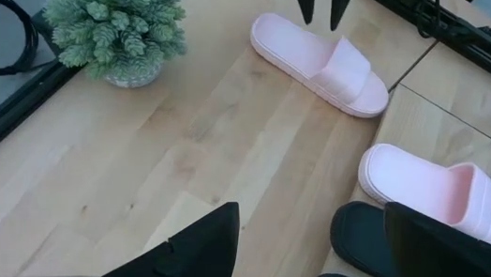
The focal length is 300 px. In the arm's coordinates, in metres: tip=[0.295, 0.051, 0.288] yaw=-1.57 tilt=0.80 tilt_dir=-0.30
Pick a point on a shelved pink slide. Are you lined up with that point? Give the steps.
Shelved pink slide: at (446, 190)
Going straight down, the gripper lands at: (227, 273)
Error right in the image ≈ 0.275 m
Error up in the image ≈ 0.105 m
Image right, in the arm's axes = (cos(yaw), sin(yaw)) = (cos(-1.57), sin(-1.57)) = (0.001, -1.000)
Image up, in the arm's axes = (-sin(yaw), cos(yaw)) = (1.000, 0.001)
Move = error right * image right + error up * image up = 0.275 * (0.001, -1.000) + 0.105 * (1.000, 0.001) = (0.105, -0.275) m
Goal = tip + move = (0.295, 0.051) + (0.105, -0.275) = (0.400, -0.224) m
Length of the move = sqrt(0.105^2 + (-0.275)^2) = 0.294 m
Lined up (within 0.02 m)? 0.294 >= 0.02, so no
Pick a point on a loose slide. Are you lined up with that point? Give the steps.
Loose slide: at (319, 63)
Going straight down, the gripper lands at: (227, 273)
Error right in the image ≈ 0.119 m
Error up in the image ≈ 0.320 m
Image right, in the arm's axes = (cos(yaw), sin(yaw)) = (cos(-1.57), sin(-1.57)) = (0.001, -1.000)
Image up, in the arm's axes = (-sin(yaw), cos(yaw)) = (1.000, 0.001)
Move = error right * image right + error up * image up = 0.119 * (0.001, -1.000) + 0.320 * (1.000, 0.001) = (0.320, -0.119) m
Goal = tip + move = (0.295, 0.051) + (0.320, -0.119) = (0.615, -0.068) m
Length of the move = sqrt(0.320^2 + (-0.119)^2) = 0.341 m
Lined up (within 0.02 m)? 0.341 >= 0.02, so no
